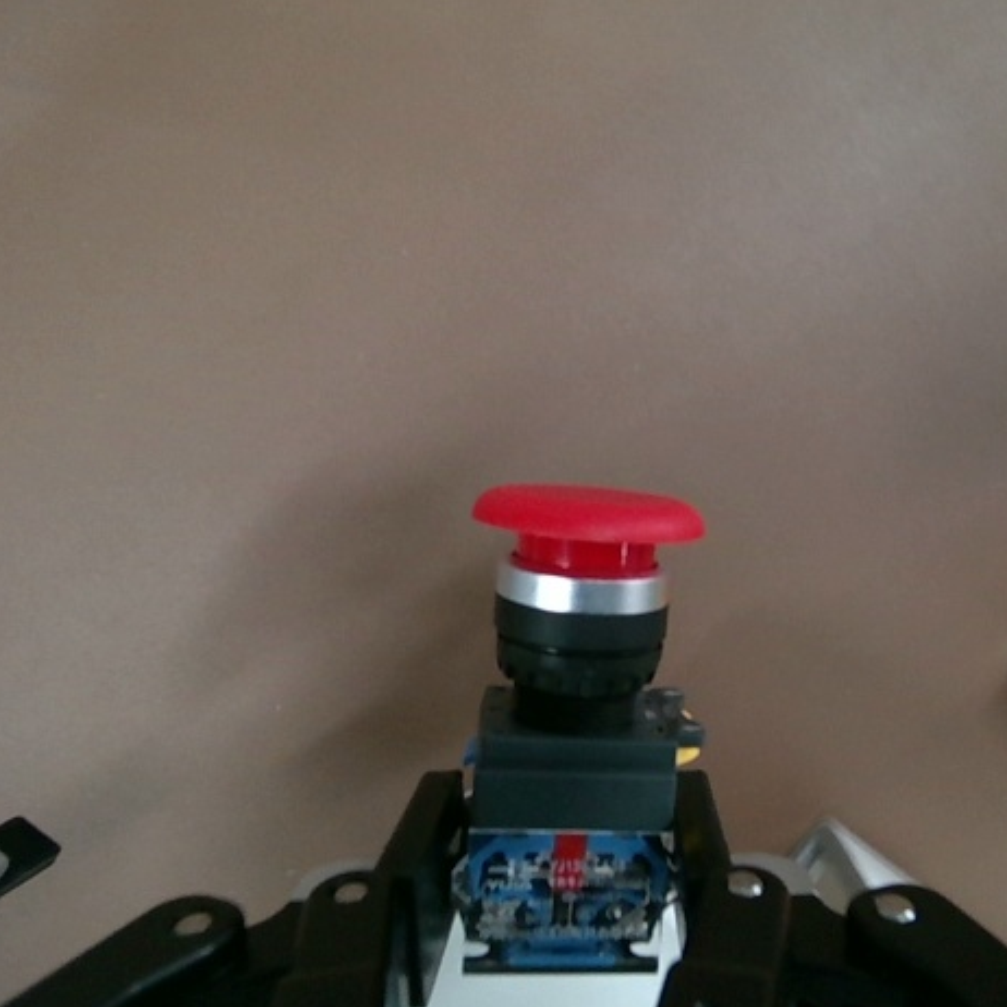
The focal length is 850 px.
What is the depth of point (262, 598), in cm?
44.5
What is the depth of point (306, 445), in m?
0.43
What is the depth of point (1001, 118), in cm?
41.6
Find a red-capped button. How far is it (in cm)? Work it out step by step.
Position in the image: (578, 530)
Edges: (488, 524), (694, 539)
Size in pixels = √((694 - 488)² + (539 - 524)²) = 207 px
Physical size ≈ 3.3 cm
Distance from the camera = focal length × physical size / size in pixels = 850 × 3.3 / 207 = 13.6 cm
